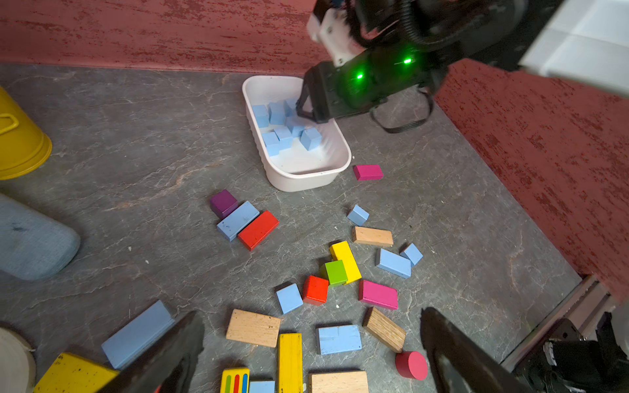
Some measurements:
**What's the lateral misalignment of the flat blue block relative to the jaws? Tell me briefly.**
3.6 cm to the right, approximately.

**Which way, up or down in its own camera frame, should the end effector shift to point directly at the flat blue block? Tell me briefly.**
Should be down.

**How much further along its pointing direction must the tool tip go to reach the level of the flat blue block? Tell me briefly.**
Still 12.2 cm.

